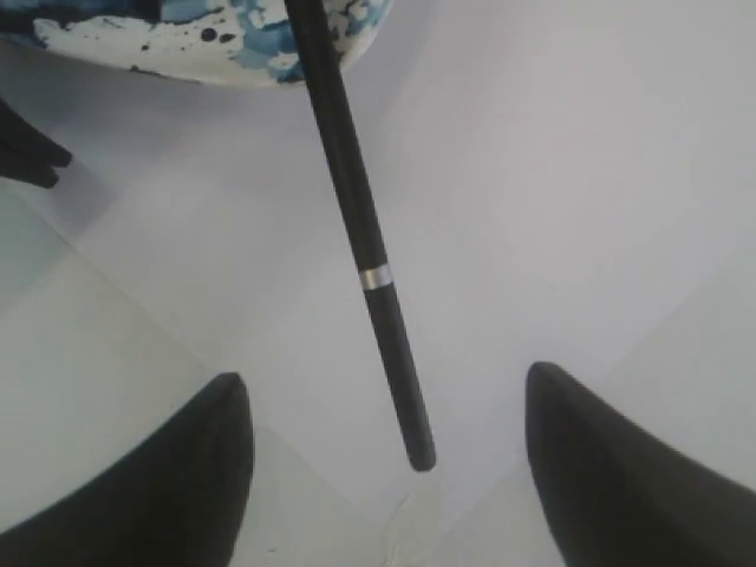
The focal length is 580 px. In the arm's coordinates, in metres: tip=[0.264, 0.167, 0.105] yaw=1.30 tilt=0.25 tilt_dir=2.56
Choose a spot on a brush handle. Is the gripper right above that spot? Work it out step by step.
Brush handle: at (308, 18)
Where the gripper would land: (356, 317)
Error right in the picture: about -0.017 m
Error up in the picture: about 0.095 m
Picture right, in the arm's axes = (cos(yaw), sin(yaw)) = (cos(1.30), sin(1.30)) = (0.267, 0.964)
Picture up, in the arm's axes = (-sin(yaw), cos(yaw)) = (-0.964, 0.267)
Move = error right * picture right + error up * picture up = -0.017 * (0.267, 0.964) + 0.095 * (-0.964, 0.267) = (-0.096, 0.009) m
Goal = tip + move = (0.264, 0.167) + (-0.096, 0.009) = (0.168, 0.176) m
Distance to move = sqrt((-0.096)^2 + 0.009^2) = 0.096 m
Lined up (within 0.02 m)? 0.096 >= 0.02, so no
